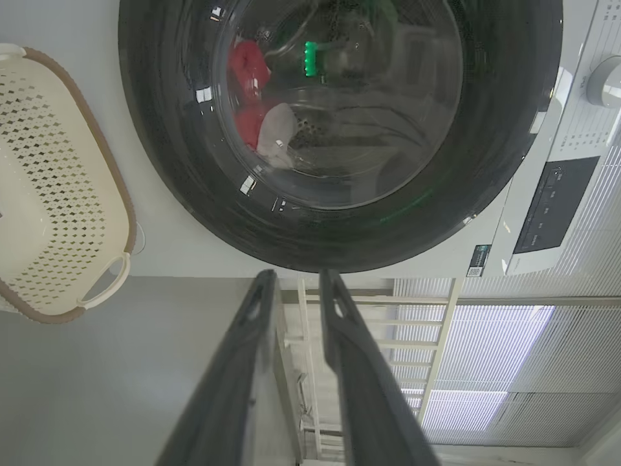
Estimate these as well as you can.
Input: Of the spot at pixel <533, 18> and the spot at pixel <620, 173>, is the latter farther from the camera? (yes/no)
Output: yes
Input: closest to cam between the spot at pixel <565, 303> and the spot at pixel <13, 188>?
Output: the spot at pixel <13, 188>
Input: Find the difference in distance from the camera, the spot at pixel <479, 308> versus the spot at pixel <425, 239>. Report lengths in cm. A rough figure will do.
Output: 123 cm
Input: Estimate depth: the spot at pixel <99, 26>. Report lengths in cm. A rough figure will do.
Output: 37 cm
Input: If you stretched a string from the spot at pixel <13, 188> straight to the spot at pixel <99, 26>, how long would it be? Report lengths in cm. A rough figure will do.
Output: 27 cm
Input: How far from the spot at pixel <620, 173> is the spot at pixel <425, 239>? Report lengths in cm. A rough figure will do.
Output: 139 cm
